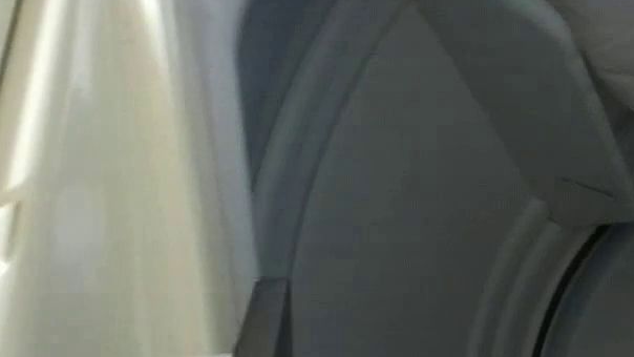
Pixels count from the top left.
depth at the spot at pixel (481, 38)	509 mm
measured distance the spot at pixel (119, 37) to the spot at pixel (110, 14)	17 mm
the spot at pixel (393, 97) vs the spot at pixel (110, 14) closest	the spot at pixel (110, 14)
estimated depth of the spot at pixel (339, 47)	483 mm
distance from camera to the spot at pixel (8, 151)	252 mm
